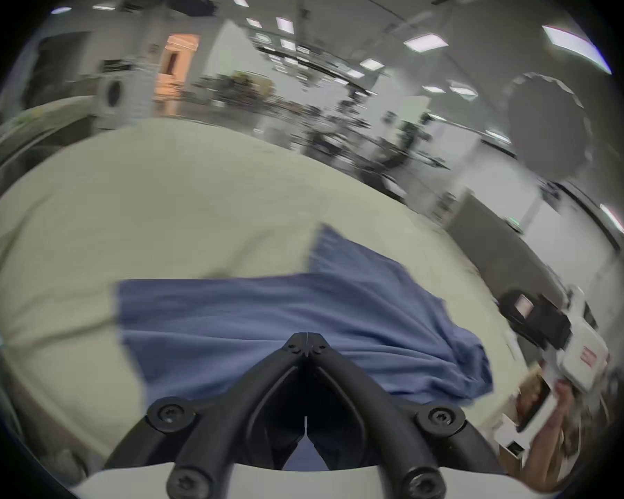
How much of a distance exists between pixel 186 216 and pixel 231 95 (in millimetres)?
6949

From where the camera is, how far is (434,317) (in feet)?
1.132

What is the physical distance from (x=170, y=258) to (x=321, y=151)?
4.127m

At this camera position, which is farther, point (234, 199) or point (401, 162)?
point (401, 162)

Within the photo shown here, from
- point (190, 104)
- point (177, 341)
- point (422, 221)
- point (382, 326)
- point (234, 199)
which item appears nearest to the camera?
point (177, 341)

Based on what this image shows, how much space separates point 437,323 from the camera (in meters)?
0.336

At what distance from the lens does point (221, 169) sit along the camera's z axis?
18.18 inches

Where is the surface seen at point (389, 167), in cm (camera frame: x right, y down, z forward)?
(111.4, -117.1, 251.6)

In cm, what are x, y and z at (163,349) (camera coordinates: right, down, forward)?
(-14.1, 9.5, 13.5)

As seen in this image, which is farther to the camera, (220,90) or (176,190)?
(220,90)

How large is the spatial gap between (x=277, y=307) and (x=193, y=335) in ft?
0.349

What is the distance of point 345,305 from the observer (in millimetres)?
280

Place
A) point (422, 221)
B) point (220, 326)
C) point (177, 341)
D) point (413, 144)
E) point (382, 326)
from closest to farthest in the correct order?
point (177, 341) → point (220, 326) → point (382, 326) → point (422, 221) → point (413, 144)

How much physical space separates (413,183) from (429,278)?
3.455 m

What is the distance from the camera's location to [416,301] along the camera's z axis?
364 millimetres

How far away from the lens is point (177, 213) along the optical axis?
0.278 m

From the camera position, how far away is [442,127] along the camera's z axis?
8.639 feet

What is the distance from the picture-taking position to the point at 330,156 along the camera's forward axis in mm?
3759

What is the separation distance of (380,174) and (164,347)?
9.333 ft

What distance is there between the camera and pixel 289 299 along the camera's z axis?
0.249 m

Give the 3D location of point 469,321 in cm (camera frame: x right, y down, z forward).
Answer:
(47.6, 21.5, 44.1)

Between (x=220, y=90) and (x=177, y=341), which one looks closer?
(x=177, y=341)

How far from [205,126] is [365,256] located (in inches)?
36.85
